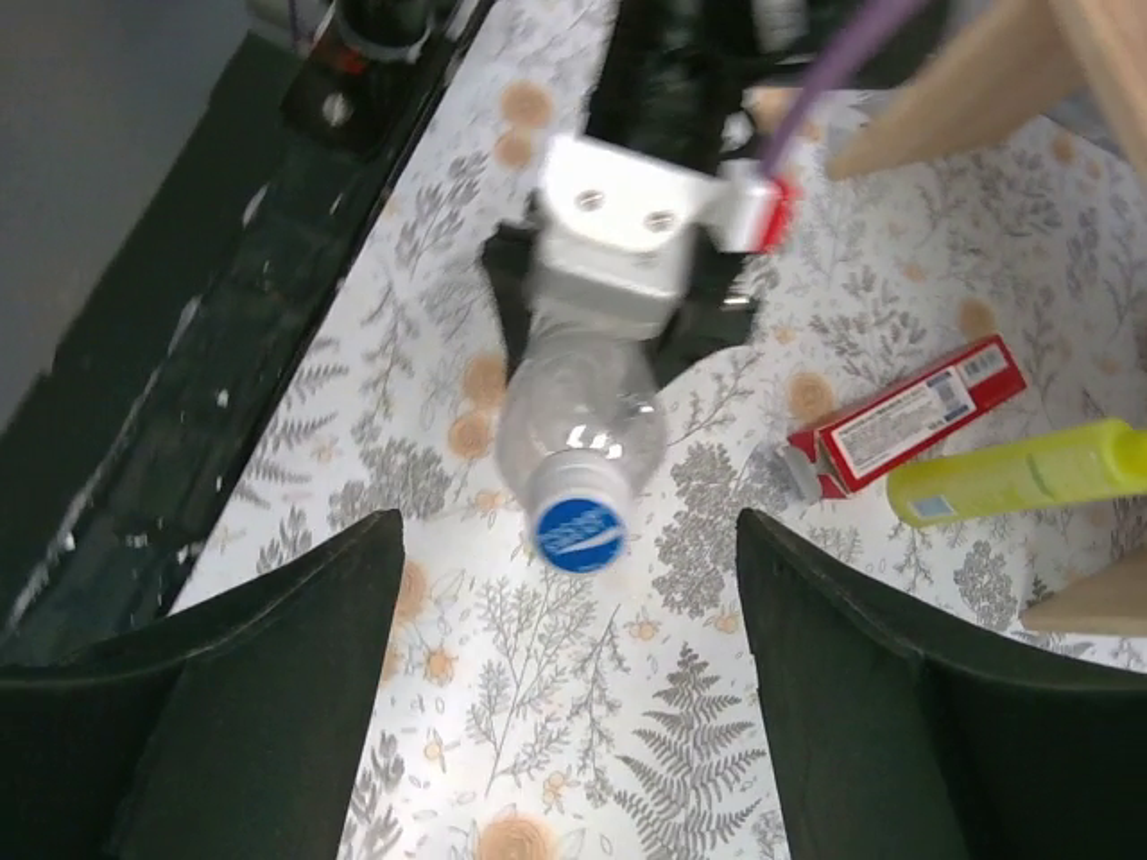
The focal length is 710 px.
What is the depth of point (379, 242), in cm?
46.8
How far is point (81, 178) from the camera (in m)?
0.431
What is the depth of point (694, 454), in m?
0.493
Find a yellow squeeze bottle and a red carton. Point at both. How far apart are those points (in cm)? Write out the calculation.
Yellow squeeze bottle: pixel (1094, 461), depth ≈ 37.4 cm
Red carton: pixel (837, 455), depth ≈ 47.5 cm
Gap across the image ≈ 10.1 cm
Depth gap = 47.5 − 37.4 = 10.1 cm
Total distance = √(gap across the image² + depth gap²) = √(10.1² + 10.1²) = 14.3 cm
